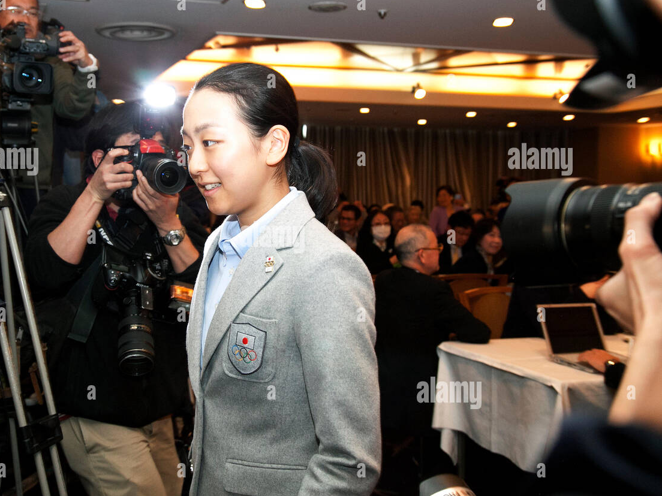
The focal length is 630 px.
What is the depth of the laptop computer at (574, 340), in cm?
229.1
